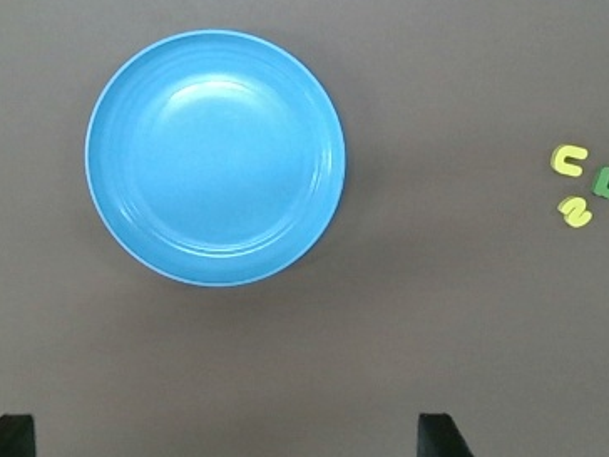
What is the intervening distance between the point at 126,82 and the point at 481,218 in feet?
0.988

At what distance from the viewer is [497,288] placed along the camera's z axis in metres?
0.553

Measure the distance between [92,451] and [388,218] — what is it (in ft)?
1.078

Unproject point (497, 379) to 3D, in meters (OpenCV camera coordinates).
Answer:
(0.165, 0.128, 0.575)

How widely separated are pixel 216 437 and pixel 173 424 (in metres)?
0.040

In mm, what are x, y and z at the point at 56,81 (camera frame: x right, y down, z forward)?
(-194, -115, 488)

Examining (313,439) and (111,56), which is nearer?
(111,56)

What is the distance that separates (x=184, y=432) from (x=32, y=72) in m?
0.328

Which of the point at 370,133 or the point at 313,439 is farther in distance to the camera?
the point at 313,439

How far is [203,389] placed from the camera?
563 millimetres

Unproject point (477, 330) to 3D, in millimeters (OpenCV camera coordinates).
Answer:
(145, 85, 562)

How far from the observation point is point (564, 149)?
51.9 cm

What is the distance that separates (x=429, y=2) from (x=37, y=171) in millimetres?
334

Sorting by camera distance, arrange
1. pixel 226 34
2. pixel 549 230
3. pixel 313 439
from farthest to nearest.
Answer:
pixel 313 439 > pixel 549 230 > pixel 226 34

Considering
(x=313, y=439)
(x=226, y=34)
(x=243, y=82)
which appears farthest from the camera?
(x=313, y=439)

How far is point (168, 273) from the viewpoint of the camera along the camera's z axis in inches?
19.98

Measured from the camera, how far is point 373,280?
54.5cm

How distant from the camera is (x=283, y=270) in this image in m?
0.539

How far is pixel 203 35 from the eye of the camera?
0.463 meters

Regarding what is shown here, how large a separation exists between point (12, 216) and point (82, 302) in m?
0.091

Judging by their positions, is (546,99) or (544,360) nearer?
(546,99)

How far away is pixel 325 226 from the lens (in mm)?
501

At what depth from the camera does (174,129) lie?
0.499m
